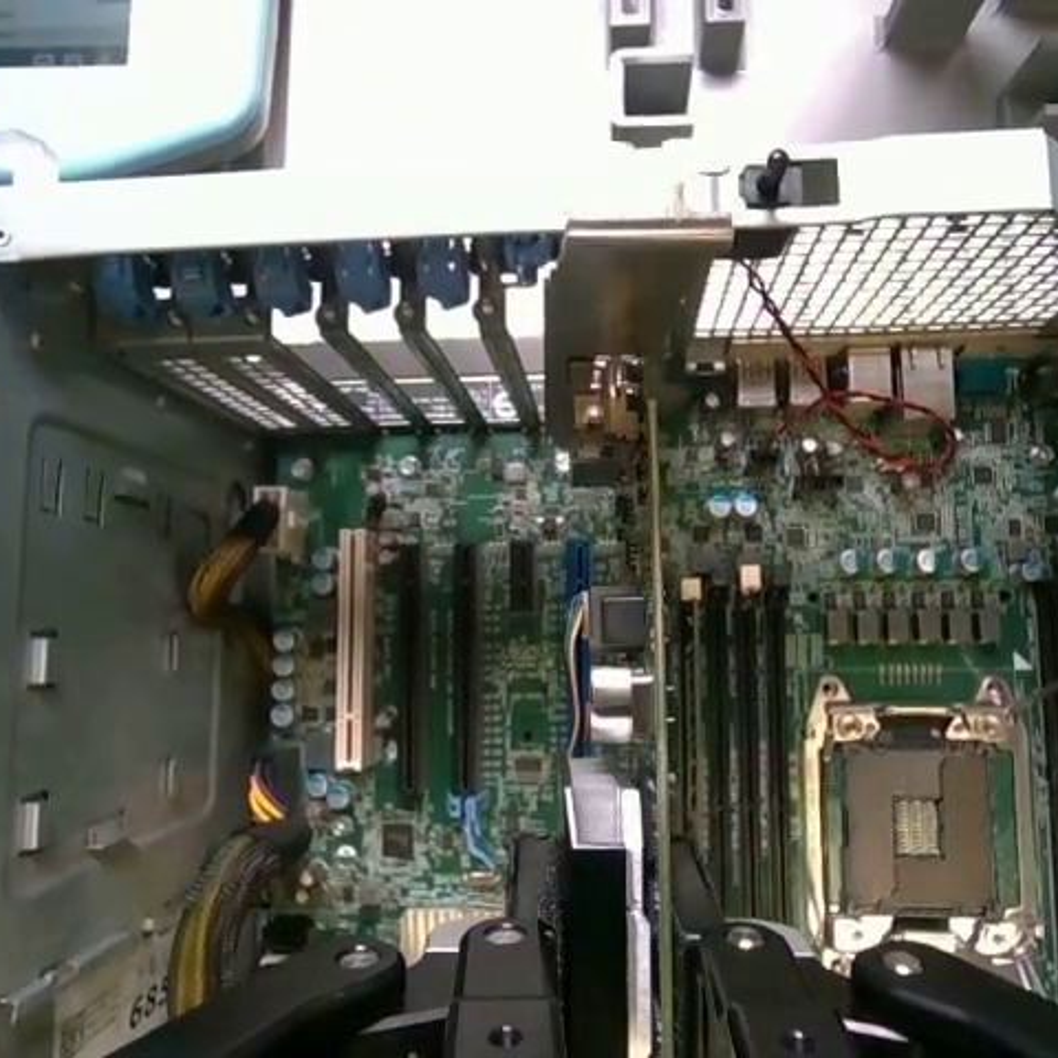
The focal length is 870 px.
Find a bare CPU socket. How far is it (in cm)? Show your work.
Position in the image: (913, 827)
Edges: (812, 825), (1030, 825)
Size in pixels = 1030 - 812 = 218 px
Physical size ≈ 7.4 cm
Distance = focal length * physical size / size in pixels = 870 * 7.4 / 218 = 29.5 cm
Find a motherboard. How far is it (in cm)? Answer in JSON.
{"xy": [935, 552], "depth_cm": 30.6}
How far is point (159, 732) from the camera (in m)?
0.260
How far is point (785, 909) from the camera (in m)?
0.297
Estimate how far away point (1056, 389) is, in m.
0.305
